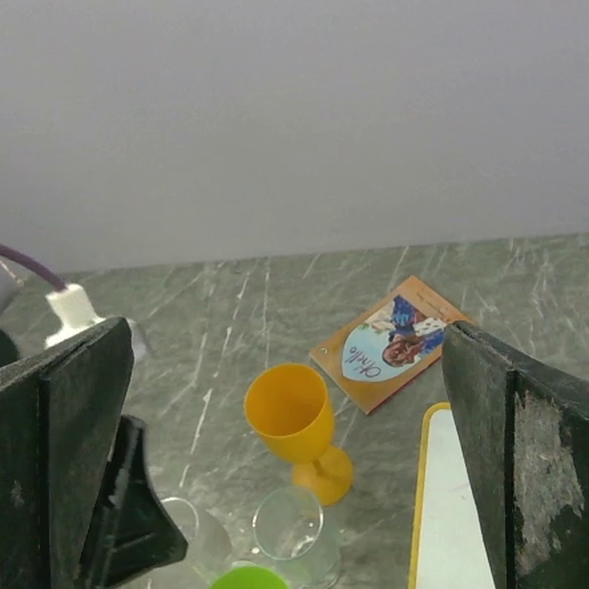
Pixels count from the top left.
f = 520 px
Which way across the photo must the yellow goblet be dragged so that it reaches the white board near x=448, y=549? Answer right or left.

right

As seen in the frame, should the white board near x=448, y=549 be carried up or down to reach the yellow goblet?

up

